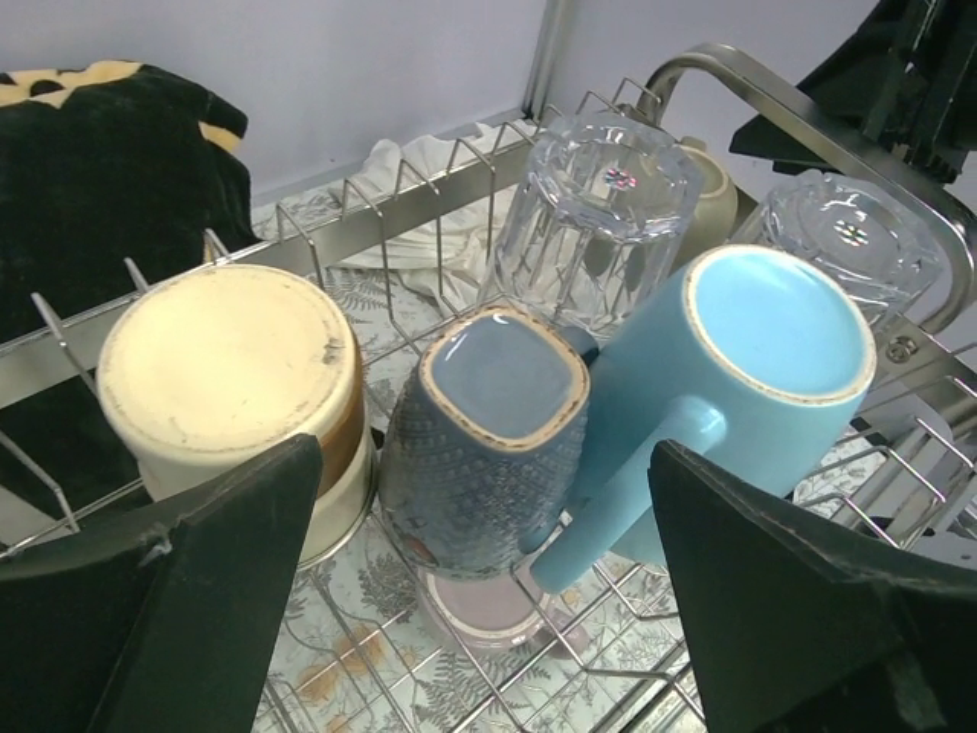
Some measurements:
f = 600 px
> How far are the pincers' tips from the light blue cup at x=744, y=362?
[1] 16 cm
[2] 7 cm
2
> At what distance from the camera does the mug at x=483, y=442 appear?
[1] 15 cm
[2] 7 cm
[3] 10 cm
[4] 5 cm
1
